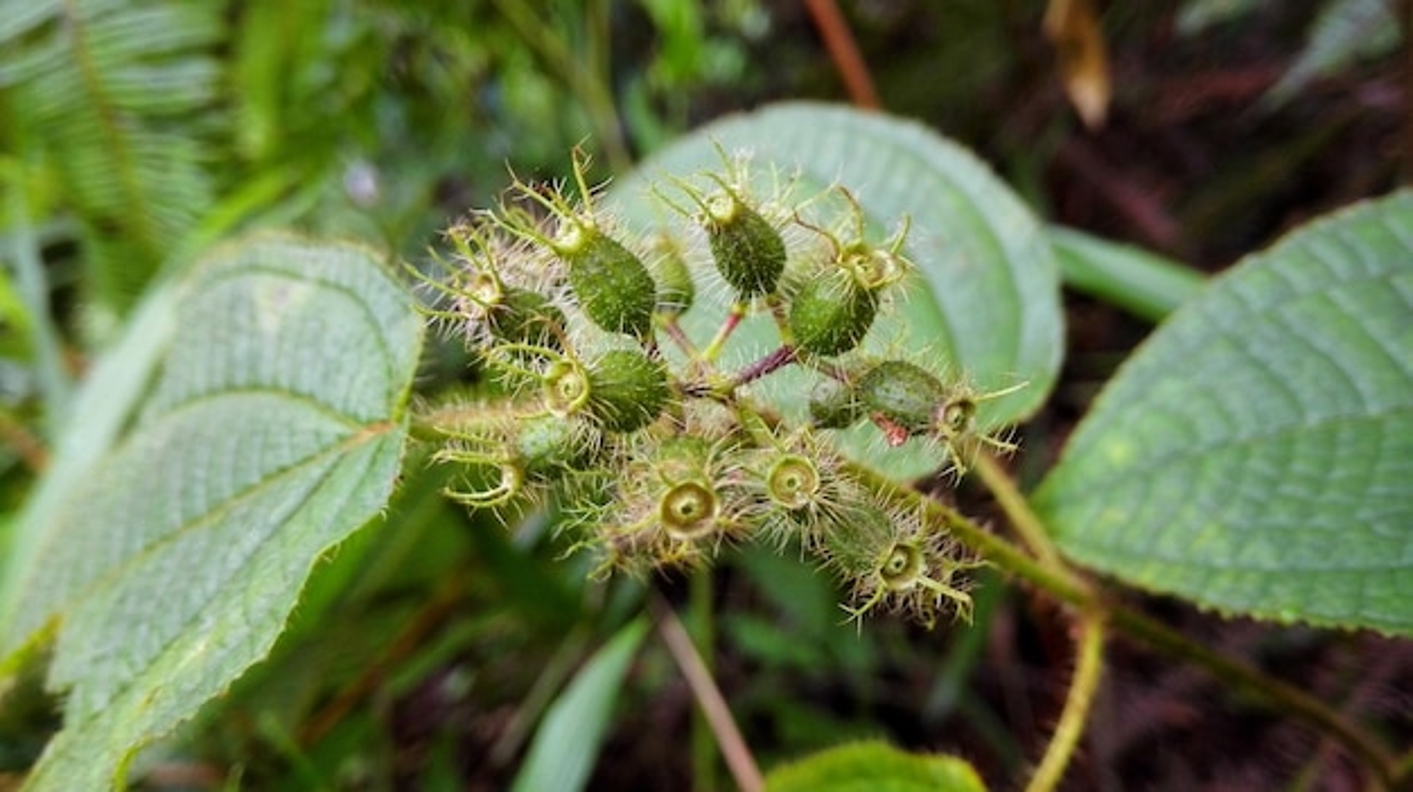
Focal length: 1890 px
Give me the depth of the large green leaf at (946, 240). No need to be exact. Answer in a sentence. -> From the viewpoint of this photo, the large green leaf at (946, 240) is 7 inches away.
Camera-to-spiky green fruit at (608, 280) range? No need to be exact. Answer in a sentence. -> The estimated depth of the spiky green fruit at (608, 280) from the camera is 5 inches.
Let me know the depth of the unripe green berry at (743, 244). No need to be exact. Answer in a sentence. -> Relative to the camera, the unripe green berry at (743, 244) sits at a depth of 5 inches.
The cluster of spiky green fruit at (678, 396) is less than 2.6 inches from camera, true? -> No.
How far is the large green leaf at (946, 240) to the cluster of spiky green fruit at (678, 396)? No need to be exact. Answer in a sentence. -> Going straight from the large green leaf at (946, 240) to the cluster of spiky green fruit at (678, 396) covers 2 inches.
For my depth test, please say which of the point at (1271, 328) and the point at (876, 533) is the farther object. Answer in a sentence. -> Of the pair the point at (1271, 328) and the point at (876, 533), the one farther out is the point at (1271, 328).
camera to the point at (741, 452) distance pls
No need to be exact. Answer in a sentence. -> Looking through the camera, the point at (741, 452) is about 5 inches away.
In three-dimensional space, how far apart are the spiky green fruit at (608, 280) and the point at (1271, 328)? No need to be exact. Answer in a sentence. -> As the crow flies, the spiky green fruit at (608, 280) to the point at (1271, 328) is 2 inches.
